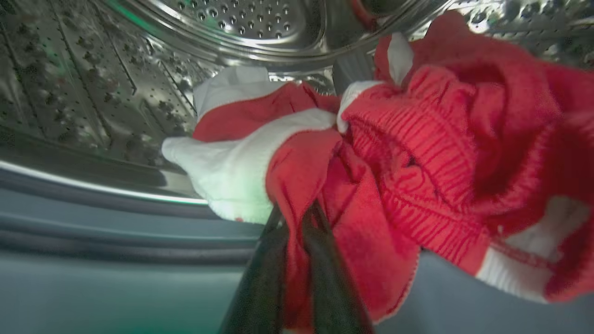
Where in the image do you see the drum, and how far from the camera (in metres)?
[242,19], 0.303 metres

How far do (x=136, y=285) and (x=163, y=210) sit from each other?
0.043 metres

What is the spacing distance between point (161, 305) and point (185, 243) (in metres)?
0.031

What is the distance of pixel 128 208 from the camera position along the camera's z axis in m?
0.126

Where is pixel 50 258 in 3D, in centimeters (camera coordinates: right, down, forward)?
(-11.2, 3.5, 9.5)

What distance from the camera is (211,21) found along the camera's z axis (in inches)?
11.92

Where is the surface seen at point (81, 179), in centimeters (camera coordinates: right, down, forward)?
(-12.2, -0.1, 12.2)

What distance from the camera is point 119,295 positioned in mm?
98

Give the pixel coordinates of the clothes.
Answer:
(441, 139)

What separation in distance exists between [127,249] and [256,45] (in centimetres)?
31.2

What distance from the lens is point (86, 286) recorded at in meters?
0.095

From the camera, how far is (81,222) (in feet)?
0.362

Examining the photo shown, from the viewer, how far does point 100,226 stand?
113 mm

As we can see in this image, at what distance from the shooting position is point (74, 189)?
0.117m

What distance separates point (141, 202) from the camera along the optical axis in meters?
0.129

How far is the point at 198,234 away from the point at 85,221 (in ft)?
0.185
